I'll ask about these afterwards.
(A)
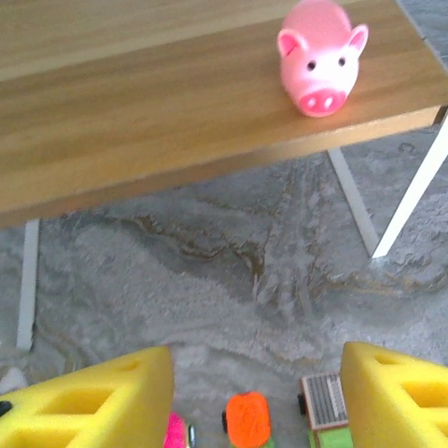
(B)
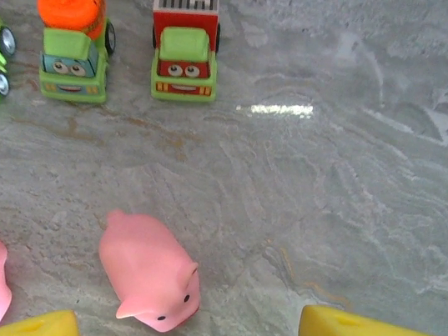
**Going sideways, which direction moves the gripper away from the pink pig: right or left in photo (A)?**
left

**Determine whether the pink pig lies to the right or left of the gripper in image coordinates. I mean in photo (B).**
left

